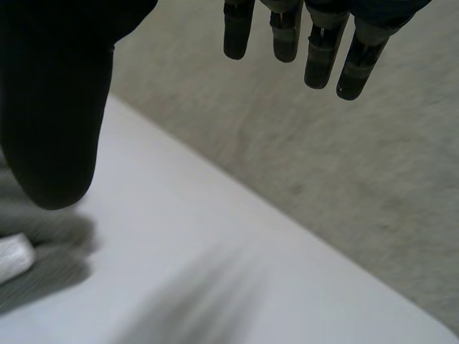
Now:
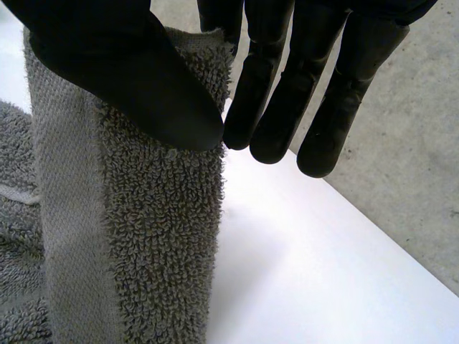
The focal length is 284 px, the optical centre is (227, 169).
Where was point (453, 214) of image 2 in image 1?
[383, 228]
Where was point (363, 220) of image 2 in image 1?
[317, 243]
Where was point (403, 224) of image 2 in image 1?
[349, 241]
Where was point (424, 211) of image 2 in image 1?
[362, 228]
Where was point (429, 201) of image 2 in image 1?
[364, 220]
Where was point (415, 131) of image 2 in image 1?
[345, 167]
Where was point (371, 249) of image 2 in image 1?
[325, 269]
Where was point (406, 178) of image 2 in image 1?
[344, 204]
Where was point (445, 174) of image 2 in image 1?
[371, 198]
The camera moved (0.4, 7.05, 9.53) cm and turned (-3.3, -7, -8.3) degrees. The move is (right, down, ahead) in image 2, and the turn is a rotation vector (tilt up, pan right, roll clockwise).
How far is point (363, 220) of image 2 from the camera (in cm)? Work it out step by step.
Same point in image 1: (317, 243)
Lens distortion: small
Without the rotation = (317, 243) rotated by (3.3, 7, 8.3) degrees = (344, 244)
Parallax in y = 244 - 220 = 24 px
Pixels from centre = 244 - 169 = 75 px
Depth = (focal length * move down - pixels from centre * move ahead) / parallax = (284 * 7.05 - 75 * 9.53) / 24 = (2002.2 - 714.75) / 24 = 1287.45 / 24 = 53.6 cm
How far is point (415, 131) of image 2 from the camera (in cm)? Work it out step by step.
Same point in image 1: (345, 167)
Lens distortion: small
Without the rotation = (345, 167) rotated by (3.3, 7, 8.3) degrees = (388, 171)
Parallax in y = 171 - 131 = 40 px
Pixels from centre = 171 - 169 = 2 px
Depth = (focal length * move down - pixels from centre * move ahead) / parallax = (284 * 7.05 - 2 * 9.53) / 40 = (2002.2 - 19.06) / 40 = 1983.14 / 40 = 49.6 cm
